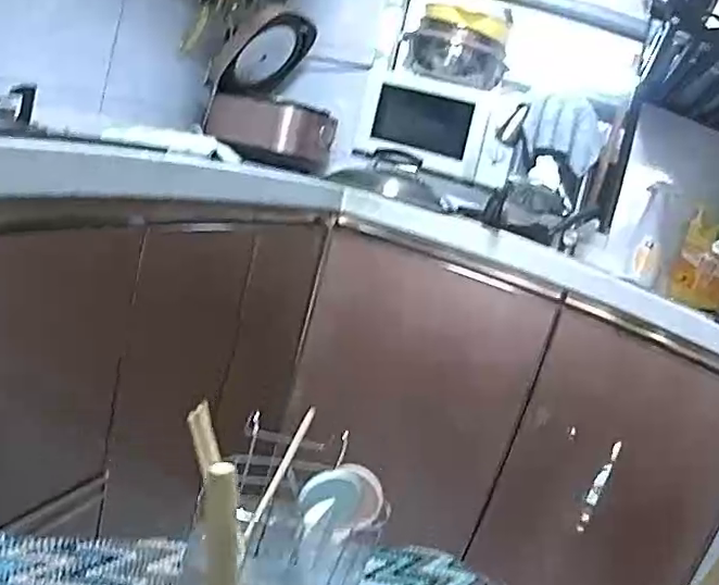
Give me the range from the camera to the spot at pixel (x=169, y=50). 1534 millimeters
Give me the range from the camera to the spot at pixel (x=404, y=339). 1249 millimeters
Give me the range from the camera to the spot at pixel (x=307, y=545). 452 millimeters
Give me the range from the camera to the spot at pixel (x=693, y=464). 1103 millimeters
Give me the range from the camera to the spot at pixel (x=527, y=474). 1199 millimeters
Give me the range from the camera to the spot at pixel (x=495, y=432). 1209 millimeters
